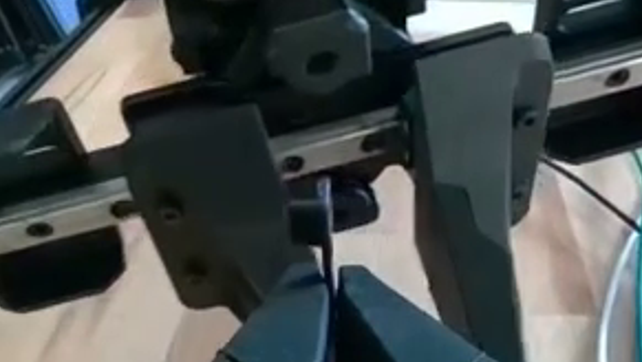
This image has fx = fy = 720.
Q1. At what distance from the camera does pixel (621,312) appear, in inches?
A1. 8.9 in.

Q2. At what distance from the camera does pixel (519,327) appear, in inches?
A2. 5.1 in.

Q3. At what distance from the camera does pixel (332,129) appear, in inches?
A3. 6.2 in.

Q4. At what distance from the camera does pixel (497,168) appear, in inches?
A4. 5.4 in.

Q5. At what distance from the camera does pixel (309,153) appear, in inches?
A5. 6.2 in.

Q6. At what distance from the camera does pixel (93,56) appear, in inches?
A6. 17.7 in.

